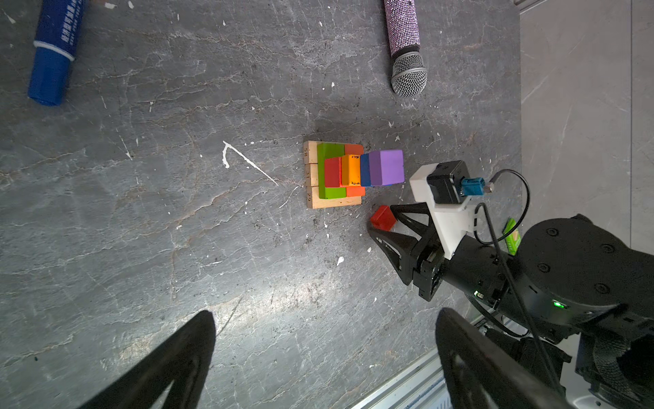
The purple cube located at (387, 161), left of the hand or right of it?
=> Right
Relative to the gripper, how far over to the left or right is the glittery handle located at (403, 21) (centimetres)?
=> Right 11.0 cm
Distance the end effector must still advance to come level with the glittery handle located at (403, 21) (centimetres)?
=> 32.0 cm
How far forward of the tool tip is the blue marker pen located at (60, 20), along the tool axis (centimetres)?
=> 13.2 cm
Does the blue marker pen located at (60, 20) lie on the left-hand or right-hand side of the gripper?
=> Left
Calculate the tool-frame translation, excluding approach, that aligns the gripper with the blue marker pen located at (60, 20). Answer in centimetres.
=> Left 18.3 cm; up 11.7 cm
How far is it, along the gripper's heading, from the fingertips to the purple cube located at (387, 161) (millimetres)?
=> 137 mm
